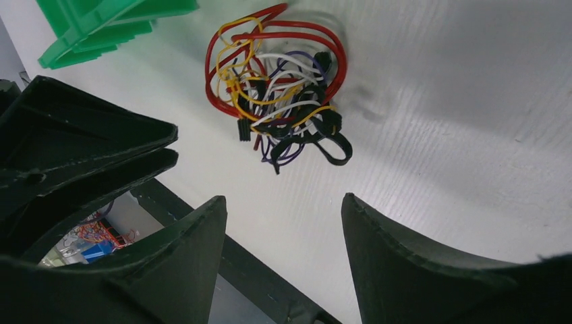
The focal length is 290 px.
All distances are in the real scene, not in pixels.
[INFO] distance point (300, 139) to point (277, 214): 13.7 centimeters.
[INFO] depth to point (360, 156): 21.3 centimeters.
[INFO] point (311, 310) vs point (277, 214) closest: Point (277, 214).
